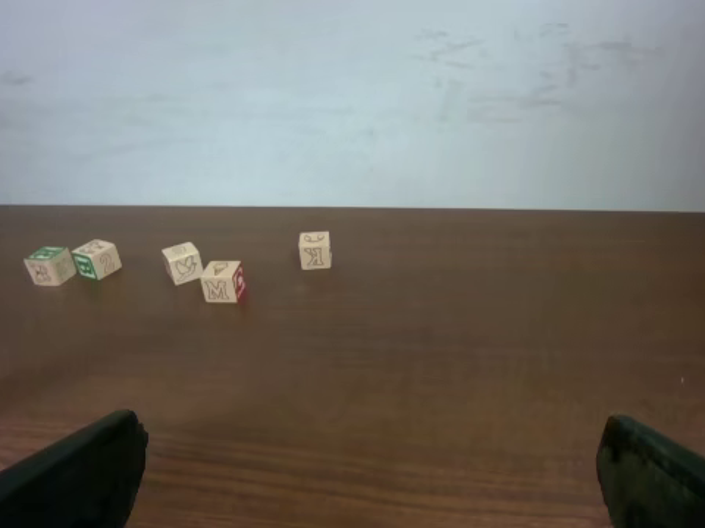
**Question:** Teleop here, how wide is the pale block near [97, 258] so I can set the jaws? In mm, please.
**Answer:** 44 millimetres.

**Question:** How far does the pale block near [97, 258] lie from the point of view of this shot? In mm, please.
**Answer:** 488 millimetres.

